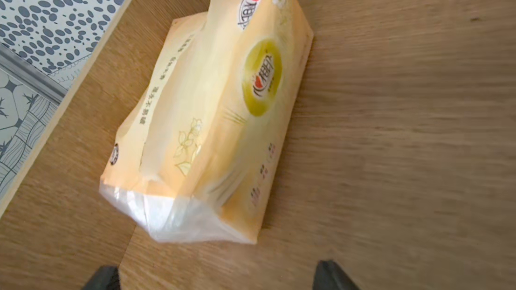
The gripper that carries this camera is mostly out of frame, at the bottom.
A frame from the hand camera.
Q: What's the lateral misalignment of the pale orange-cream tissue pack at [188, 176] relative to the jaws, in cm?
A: The horizontal offset in the image from the tool tip to the pale orange-cream tissue pack at [188, 176] is 1.2 cm left.
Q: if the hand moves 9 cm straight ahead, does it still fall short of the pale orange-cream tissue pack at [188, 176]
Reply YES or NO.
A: NO
